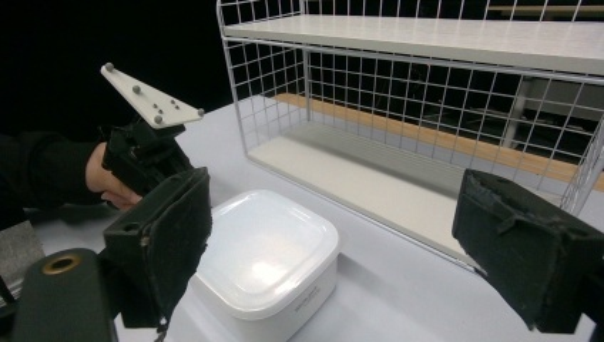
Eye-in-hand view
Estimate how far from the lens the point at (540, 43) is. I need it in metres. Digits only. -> 0.225
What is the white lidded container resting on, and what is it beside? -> It is resting on the pale table, beside the wire rack.
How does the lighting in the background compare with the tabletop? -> The background is very dark, while the tabletop is brightly lit.
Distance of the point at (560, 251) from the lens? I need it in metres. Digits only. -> 0.060
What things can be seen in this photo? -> There is a white lidded container, a wire rack with shelves, a pale table, black gripper fingers, and a person's hand by a black device with a white marker plate.
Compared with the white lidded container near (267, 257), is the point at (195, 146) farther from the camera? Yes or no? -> Yes
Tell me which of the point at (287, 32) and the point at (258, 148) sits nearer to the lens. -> point at (287, 32)
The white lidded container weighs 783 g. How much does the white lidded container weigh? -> 783 g
